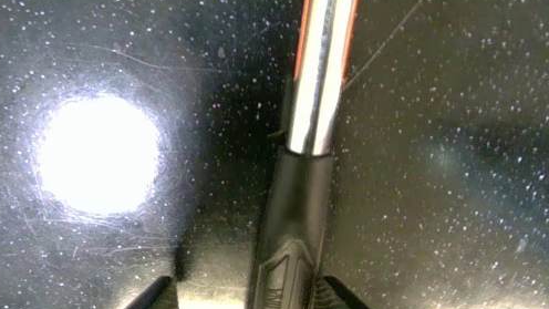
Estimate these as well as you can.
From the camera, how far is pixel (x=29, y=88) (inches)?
Maybe 3.2 in.
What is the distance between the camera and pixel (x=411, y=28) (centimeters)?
The camera is 8.6 cm from pixel (x=411, y=28).
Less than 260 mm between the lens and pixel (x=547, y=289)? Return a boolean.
True
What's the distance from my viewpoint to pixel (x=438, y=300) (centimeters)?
Close to 10.9 cm.
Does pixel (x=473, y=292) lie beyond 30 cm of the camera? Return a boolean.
False
